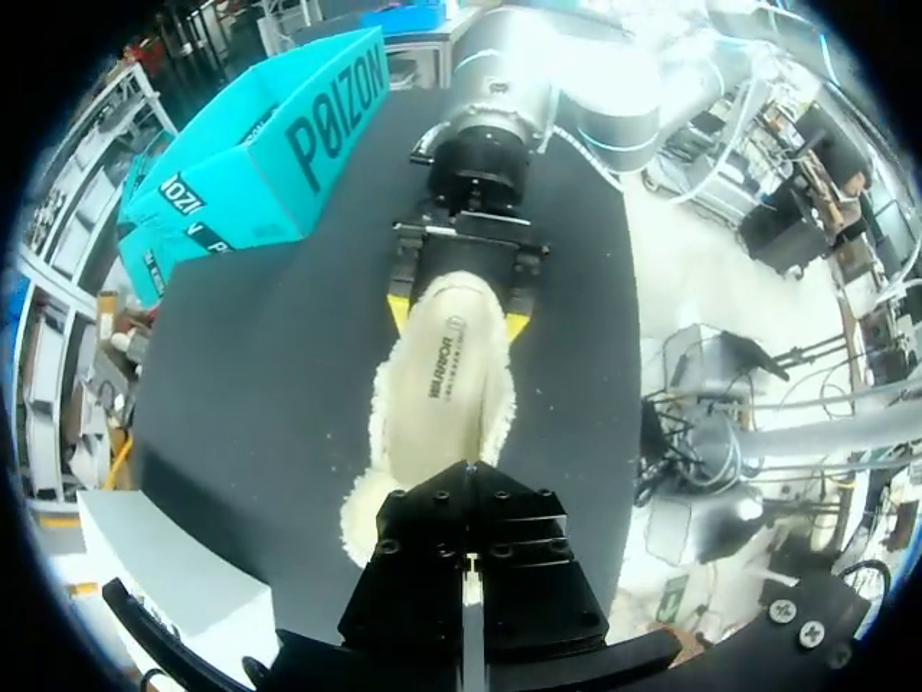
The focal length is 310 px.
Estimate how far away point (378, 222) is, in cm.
31.2
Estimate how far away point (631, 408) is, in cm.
26.8
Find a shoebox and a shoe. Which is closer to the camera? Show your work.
Shoebox: at (245, 179), depth ≈ 19.3 cm
Shoe: at (442, 400), depth ≈ 24.4 cm
Compare the depths: 19.3 < 24.4
Closer: shoebox
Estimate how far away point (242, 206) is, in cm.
22.9
